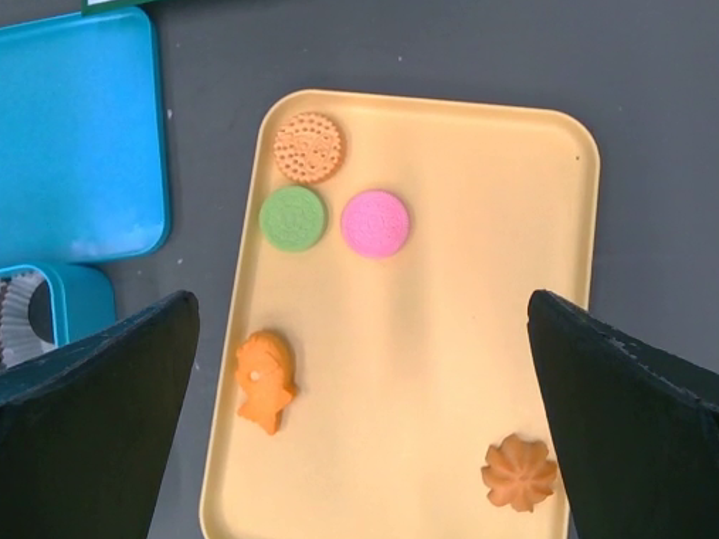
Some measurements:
- Edge to edge, how wide is the green round near (292,214)?
- About 4.4 cm.
- please estimate depth for the dotted orange round near (308,141)
- About 37.0 cm.
- what is distance of the yellow tray to the camera
- About 35.1 cm.
- Tell me if the dotted orange round near (308,141) would slide into a 10 cm opening without touching the sides.
- Yes.
- teleop here, will the pink round near (373,216) fit between the pads at 2 cm open?
- No.
